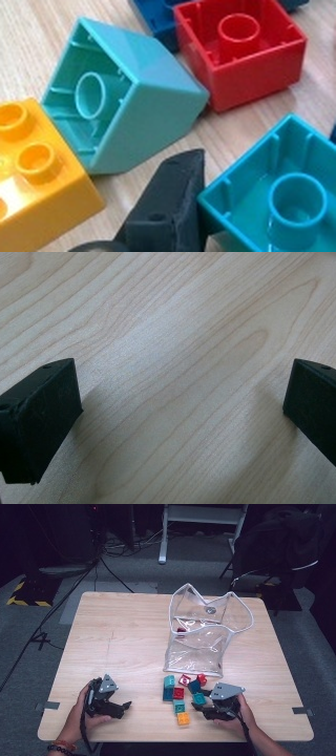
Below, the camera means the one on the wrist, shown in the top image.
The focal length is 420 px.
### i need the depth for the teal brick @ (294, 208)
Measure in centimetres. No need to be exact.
9cm or so.

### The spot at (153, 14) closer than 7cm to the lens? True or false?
False

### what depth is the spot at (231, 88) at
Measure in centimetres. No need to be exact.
13cm from the camera.

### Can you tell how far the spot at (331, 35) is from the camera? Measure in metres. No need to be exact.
0.15m or so.

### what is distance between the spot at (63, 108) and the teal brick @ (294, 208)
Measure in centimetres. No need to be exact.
Straight line: 8cm.

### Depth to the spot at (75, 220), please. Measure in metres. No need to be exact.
Somewhere near 0.12m.

